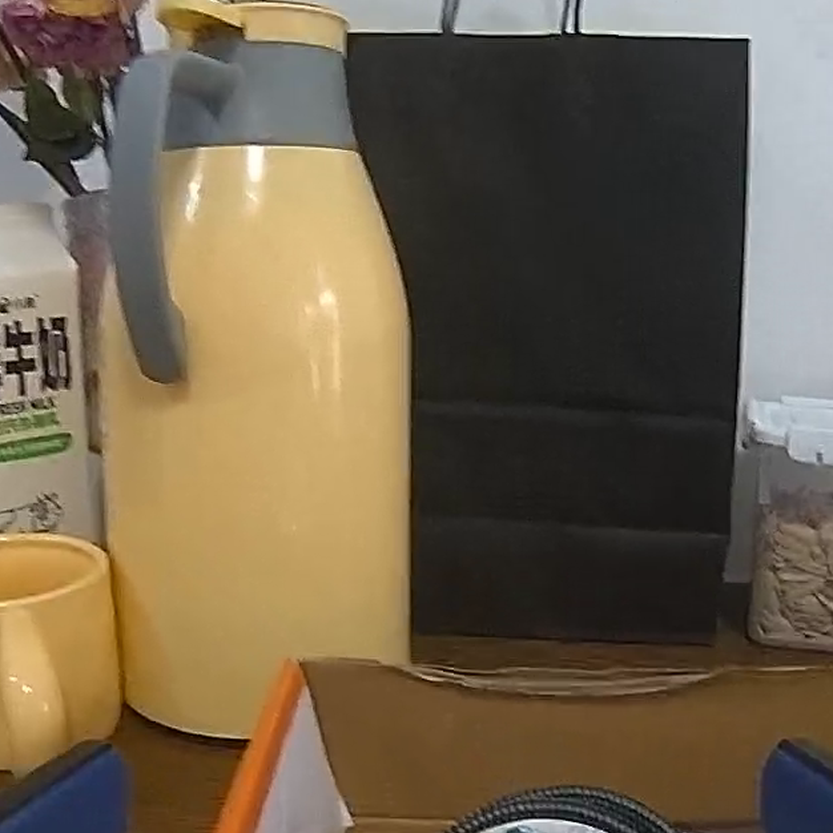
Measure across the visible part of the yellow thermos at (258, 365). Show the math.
Real span: about 13.5 cm
Opposite edges: (99, 365), (411, 366)
Span in the image = sqrt((411 - 99)^2 + (366 - 365)^2) = 312 px
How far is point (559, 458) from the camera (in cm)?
52.8
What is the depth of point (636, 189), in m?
0.491
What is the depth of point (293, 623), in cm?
41.1
